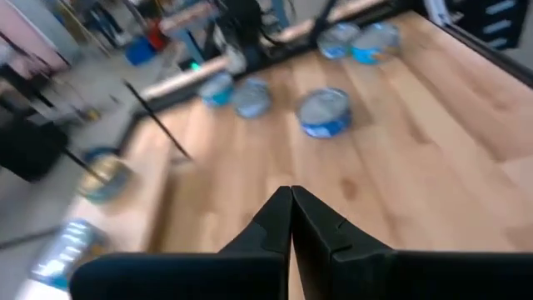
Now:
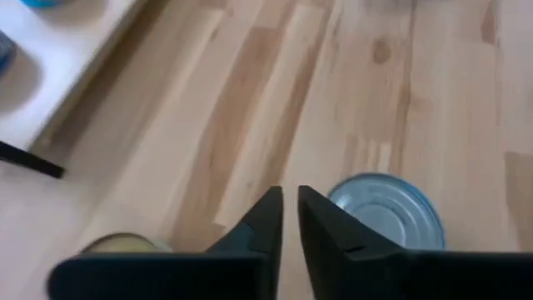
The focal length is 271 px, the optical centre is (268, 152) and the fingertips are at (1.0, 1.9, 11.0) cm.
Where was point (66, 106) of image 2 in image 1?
out of view
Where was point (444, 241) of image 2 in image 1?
out of view
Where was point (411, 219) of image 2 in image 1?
out of view
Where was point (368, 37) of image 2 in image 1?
[333, 180]
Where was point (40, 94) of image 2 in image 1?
out of view
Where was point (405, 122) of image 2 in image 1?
[401, 240]
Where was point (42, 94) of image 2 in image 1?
out of view
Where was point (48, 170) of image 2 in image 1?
out of view
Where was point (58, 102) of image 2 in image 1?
out of view
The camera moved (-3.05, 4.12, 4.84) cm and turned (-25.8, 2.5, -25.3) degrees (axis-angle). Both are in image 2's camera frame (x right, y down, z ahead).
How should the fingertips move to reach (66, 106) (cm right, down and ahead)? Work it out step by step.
Match in image 1: out of view, so can't triangulate
Estimated depth ≈ 24.2 cm
Right of the camera ≈ -18.3 cm
Down from the camera ≈ -4.2 cm
Offset = (right, down, depth) − fingertips = (-18.3, -4.2, 24.2) − (1.0, 1.9, 11.0) = (-19.3, -6.1, 13.2) cm
Between the fingers? no
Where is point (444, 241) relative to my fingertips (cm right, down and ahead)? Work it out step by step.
Match in image 1: out of view, so can't triangulate
Estimated depth ≈ 17.9 cm
Right of the camera ≈ 11.8 cm
Down from the camera ≈ 5.9 cm
Offset = (right, down, depth) − fingertips = (11.8, 5.9, 17.9) − (1.0, 1.9, 11.0) = (10.8, 4.0, 6.9) cm
Between the fingers? no
